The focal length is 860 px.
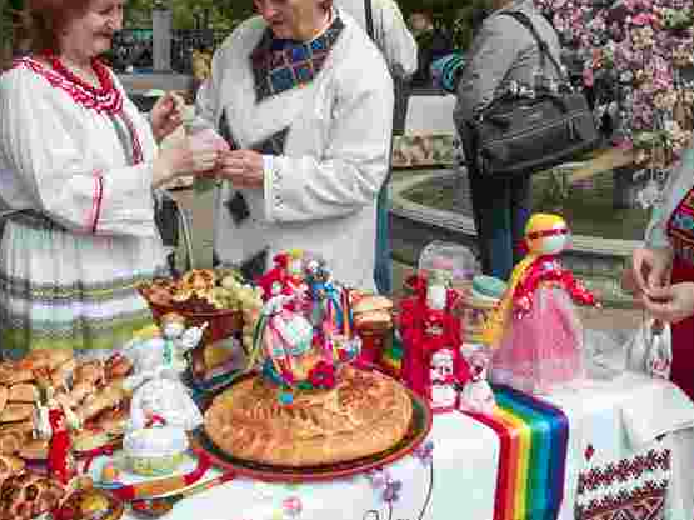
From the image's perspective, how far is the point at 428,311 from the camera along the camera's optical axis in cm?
208

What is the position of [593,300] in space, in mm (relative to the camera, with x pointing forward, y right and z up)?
(2107, 588, -96)

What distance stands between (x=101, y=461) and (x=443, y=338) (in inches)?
32.4

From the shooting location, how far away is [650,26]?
18.8 ft

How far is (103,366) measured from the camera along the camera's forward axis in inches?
78.3

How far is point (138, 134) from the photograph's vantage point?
250cm

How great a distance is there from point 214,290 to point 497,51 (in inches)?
115

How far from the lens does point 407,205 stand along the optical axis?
736cm

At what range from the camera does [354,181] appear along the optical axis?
8.29 feet

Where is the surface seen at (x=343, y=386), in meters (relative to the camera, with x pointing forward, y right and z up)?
(1.83, -0.01, -0.27)

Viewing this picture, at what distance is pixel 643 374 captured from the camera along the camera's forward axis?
228 centimetres

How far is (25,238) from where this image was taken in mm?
2313

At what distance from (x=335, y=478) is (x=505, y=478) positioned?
0.44m

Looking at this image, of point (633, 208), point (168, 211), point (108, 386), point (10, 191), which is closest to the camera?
point (108, 386)

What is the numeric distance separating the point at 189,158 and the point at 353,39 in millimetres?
658

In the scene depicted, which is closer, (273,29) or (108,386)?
(108,386)

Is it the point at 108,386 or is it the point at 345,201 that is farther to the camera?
the point at 345,201

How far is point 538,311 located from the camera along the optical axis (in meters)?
2.07

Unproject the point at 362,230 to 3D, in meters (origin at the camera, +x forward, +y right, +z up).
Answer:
(2.76, 0.05, 0.10)

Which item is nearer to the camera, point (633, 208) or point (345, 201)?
point (345, 201)

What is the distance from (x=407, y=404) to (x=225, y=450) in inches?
15.9

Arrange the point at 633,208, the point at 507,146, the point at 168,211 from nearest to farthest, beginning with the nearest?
1. the point at 168,211
2. the point at 507,146
3. the point at 633,208

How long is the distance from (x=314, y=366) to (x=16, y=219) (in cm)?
110
